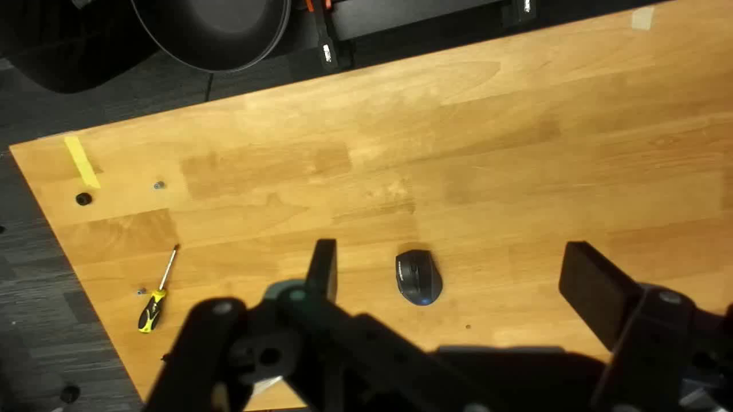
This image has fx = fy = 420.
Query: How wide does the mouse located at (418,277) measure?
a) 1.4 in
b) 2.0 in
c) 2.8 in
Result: c)
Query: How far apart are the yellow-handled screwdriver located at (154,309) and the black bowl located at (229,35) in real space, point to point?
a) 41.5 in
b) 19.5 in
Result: b)
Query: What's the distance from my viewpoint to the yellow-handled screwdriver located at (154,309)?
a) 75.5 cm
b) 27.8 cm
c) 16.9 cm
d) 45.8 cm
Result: a)
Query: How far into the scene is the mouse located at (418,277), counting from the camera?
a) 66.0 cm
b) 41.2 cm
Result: a)
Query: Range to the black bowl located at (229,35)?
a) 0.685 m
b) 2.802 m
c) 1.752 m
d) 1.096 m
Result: a)
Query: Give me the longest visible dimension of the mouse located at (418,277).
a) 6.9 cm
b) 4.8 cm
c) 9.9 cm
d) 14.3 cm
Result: c)
